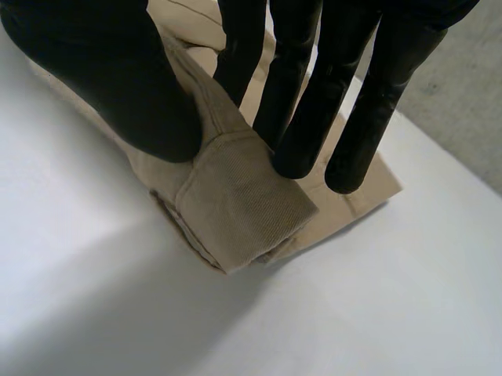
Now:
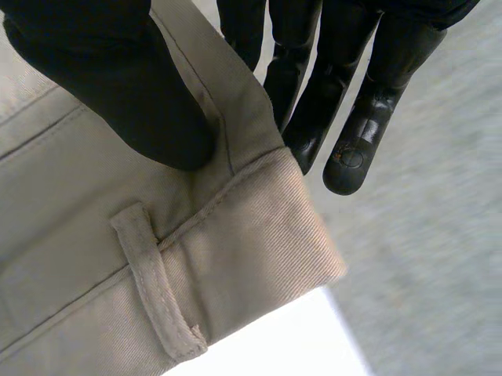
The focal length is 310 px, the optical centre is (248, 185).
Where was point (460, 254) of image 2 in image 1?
out of view
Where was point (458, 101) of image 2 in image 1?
out of view
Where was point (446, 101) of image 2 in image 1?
out of view
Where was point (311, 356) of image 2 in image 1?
[478, 221]
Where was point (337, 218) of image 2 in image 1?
[451, 79]
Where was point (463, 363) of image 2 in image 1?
out of view
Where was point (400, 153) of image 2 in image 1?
out of view
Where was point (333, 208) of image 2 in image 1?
[442, 70]
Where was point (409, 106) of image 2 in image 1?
out of view
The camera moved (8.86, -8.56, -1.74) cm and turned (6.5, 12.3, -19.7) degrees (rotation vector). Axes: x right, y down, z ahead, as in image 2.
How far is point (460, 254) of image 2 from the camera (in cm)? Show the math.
In image 1: out of view, so can't triangulate
Depth by eye ≈ 57.6 cm
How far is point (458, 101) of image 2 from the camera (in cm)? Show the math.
In image 1: out of view, so can't triangulate
Depth by eye ≈ 56.6 cm
